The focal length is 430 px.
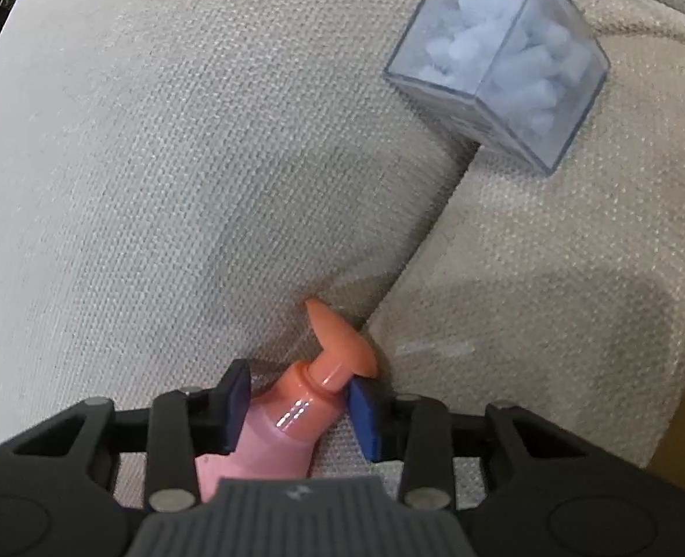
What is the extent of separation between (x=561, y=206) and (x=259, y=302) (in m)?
0.109

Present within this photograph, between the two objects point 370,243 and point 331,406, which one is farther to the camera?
point 370,243

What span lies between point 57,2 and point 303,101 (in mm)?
139

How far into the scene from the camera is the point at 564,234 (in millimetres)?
120

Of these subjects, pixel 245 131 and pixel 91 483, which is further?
pixel 245 131

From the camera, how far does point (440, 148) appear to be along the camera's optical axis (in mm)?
150

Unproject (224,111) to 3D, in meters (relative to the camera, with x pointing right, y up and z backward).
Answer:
(-0.039, 0.056, -0.134)

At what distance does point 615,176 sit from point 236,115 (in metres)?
0.123

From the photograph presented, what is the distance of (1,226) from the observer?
16.3 centimetres

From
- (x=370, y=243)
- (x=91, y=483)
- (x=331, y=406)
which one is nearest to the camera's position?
(x=91, y=483)

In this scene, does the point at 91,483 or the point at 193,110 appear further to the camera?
the point at 193,110

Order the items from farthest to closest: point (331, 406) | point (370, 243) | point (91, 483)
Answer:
point (370, 243)
point (331, 406)
point (91, 483)

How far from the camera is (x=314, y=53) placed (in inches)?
5.08

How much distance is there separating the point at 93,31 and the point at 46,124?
46mm

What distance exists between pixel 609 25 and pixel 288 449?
190 mm

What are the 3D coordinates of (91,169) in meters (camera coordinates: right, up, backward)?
(-0.098, 0.043, -0.146)

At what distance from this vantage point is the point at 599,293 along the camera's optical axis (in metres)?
0.109

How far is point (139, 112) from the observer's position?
0.138 metres

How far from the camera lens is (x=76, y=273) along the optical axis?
15.4cm

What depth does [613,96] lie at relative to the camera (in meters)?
0.115

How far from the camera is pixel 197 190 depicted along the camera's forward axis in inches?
5.53

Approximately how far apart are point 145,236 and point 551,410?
147 millimetres

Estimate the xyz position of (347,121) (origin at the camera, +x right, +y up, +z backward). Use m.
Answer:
(0.002, 0.052, -0.138)
